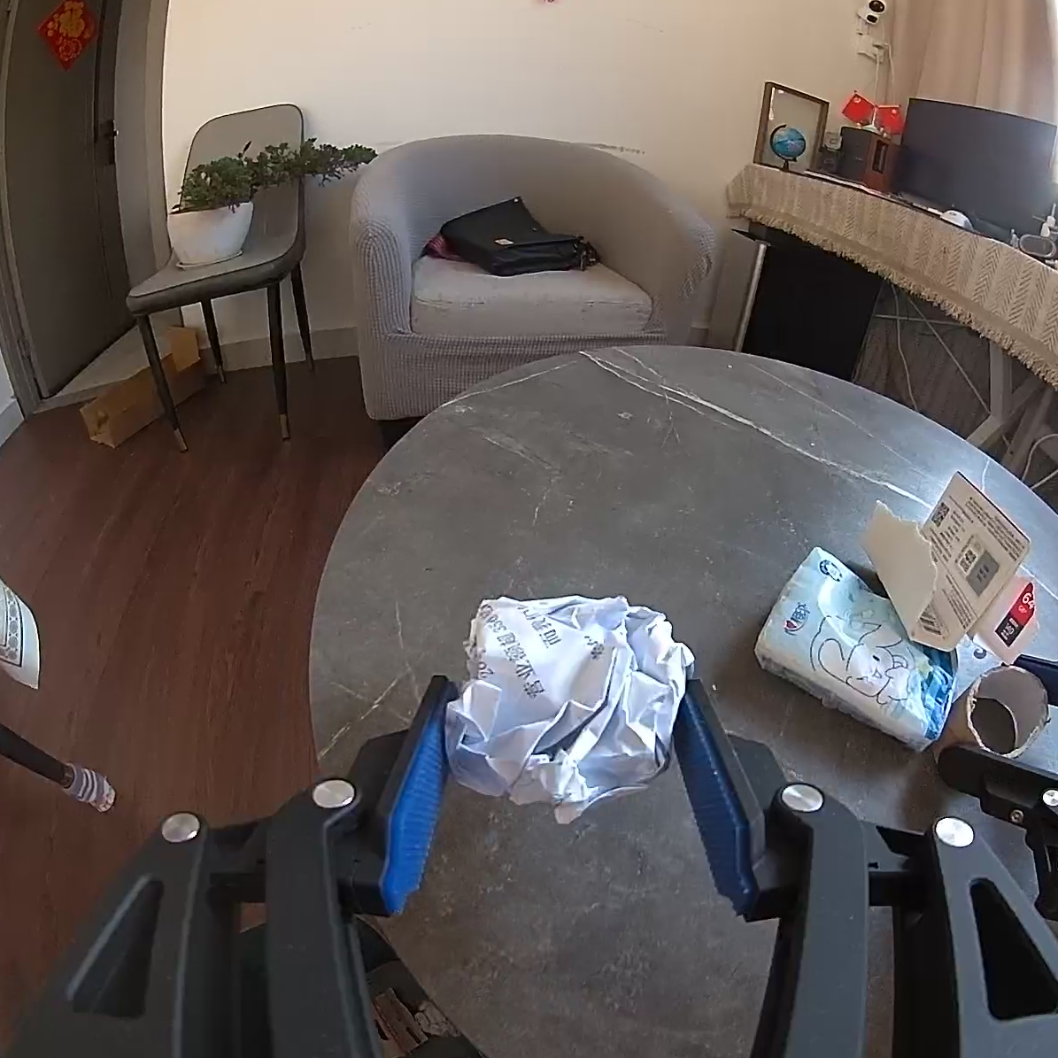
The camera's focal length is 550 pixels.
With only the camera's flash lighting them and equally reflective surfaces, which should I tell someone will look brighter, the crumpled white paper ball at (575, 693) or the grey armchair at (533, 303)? The crumpled white paper ball.
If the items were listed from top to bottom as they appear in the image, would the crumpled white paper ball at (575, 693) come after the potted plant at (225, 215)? Yes.
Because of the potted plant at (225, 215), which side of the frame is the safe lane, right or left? Right.
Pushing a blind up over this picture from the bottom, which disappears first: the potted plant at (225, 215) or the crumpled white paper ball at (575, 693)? The crumpled white paper ball.
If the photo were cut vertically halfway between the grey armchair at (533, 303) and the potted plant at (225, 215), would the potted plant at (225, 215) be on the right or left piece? Left.
